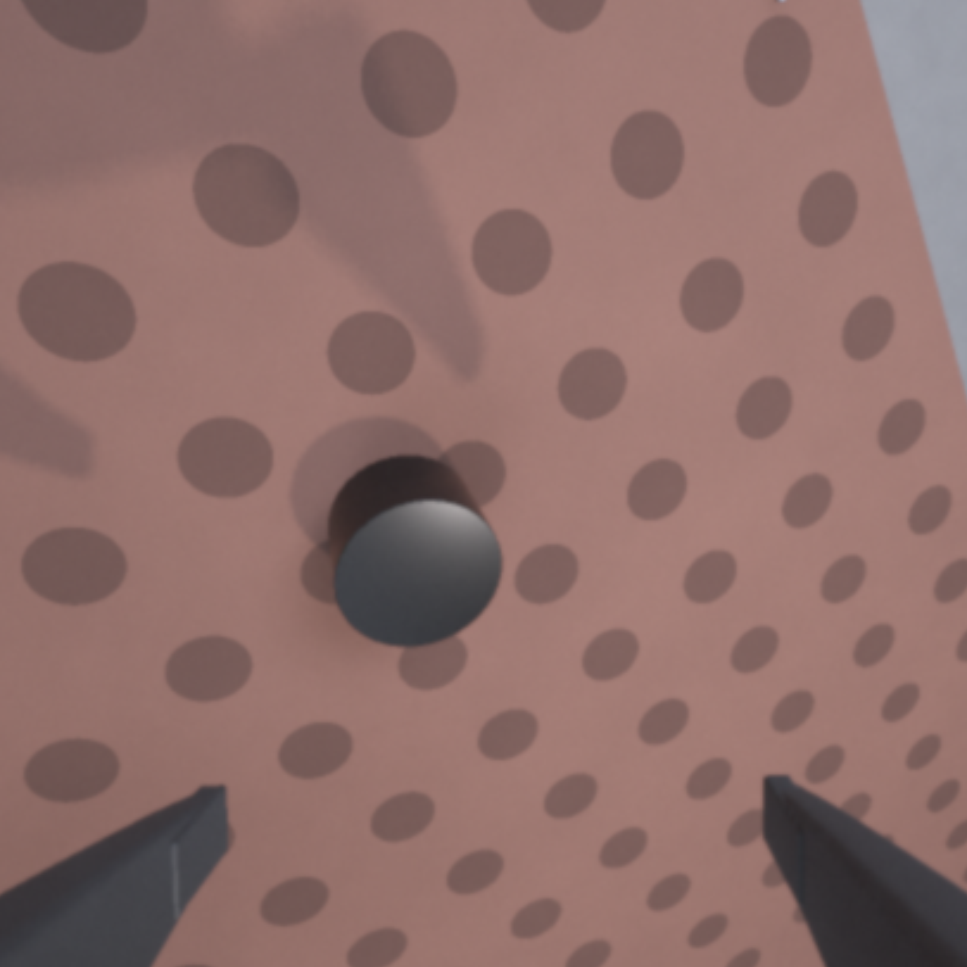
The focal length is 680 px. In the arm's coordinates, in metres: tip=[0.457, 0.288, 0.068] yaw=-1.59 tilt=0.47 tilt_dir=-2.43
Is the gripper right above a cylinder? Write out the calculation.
Cylinder: pixel (412, 552)
Spot straight below the gripper: (422, 585)
Gap right in the image ≈ -0.002 m
Gap up in the image ≈ 0.012 m
Image right, in the arm's axes = (cos(yaw), sin(yaw)) = (cos(-1.59), sin(-1.59)) = (-0.019, -1.000)
Image up, in the arm's axes = (-sin(yaw), cos(yaw)) = (1.000, -0.019)
Move = gap right · image right + gap up · image up = -0.002 · (-0.019, -1.000) + 0.012 · (1.000, -0.019) = (0.012, 0.002) m
Goal = tip + move = (0.457, 0.288) + (0.012, 0.002) = (0.469, 0.290) m
Length of the move = √(0.012² + 0.002²) = 0.012 m
Lined up (within 0.02 m)? 0.012 < 0.02, so yes
